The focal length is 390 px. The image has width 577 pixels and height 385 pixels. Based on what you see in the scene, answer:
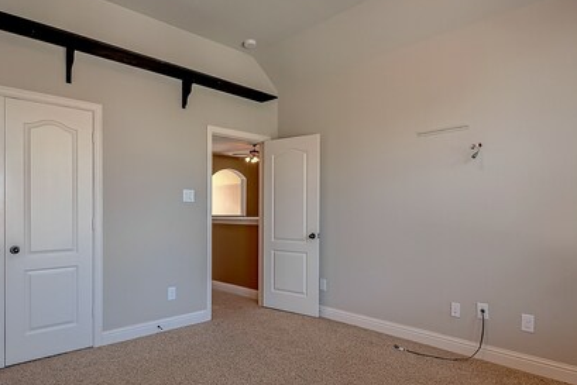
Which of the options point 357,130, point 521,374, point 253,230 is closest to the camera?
point 521,374

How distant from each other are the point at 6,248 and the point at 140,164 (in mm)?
1269

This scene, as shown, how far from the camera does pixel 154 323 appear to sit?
12.0 ft

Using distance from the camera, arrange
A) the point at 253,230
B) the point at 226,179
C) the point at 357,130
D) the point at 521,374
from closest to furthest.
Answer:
the point at 521,374 < the point at 357,130 < the point at 253,230 < the point at 226,179

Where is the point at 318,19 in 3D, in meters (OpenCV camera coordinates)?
(0.27, -1.62, 3.78)

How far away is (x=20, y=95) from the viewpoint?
2.93 metres

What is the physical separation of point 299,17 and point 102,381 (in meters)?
3.45

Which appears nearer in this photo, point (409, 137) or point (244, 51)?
point (409, 137)

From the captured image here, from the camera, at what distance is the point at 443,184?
11.2 feet

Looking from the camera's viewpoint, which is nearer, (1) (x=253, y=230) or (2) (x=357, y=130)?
(2) (x=357, y=130)

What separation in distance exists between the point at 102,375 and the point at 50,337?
69cm

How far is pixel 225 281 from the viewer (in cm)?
588

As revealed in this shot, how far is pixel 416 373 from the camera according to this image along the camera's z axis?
2.81 meters

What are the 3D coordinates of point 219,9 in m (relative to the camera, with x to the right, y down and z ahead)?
(-0.62, -1.62, 3.57)

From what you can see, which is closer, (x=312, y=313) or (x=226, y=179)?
(x=312, y=313)

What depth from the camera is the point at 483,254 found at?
3155mm

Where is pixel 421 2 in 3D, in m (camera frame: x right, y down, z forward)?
(1.07, -1.53, 3.29)

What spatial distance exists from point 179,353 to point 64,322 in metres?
0.98

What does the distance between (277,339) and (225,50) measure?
3080 millimetres

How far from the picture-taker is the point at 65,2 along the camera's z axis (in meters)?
3.22

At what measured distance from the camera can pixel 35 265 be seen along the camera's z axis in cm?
297

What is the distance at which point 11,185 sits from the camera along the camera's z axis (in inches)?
113

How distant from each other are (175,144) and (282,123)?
1.46 meters
